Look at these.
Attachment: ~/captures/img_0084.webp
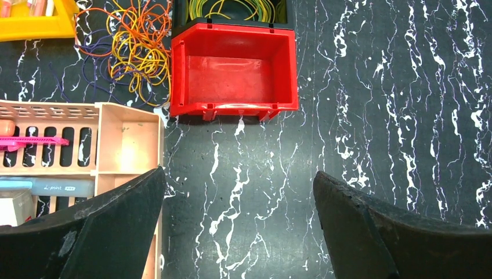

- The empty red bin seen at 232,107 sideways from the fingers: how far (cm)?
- 1.0 cm left.
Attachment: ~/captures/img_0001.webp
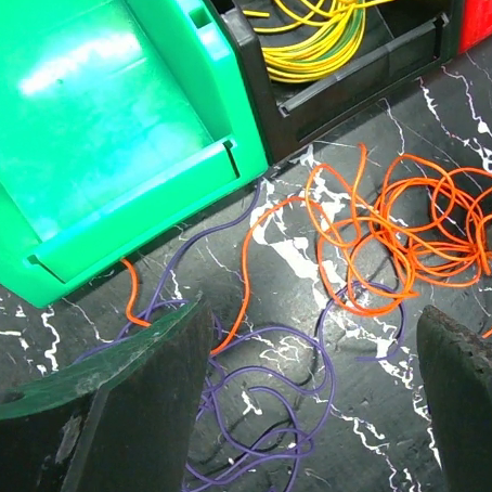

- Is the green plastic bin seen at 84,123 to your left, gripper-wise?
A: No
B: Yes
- B
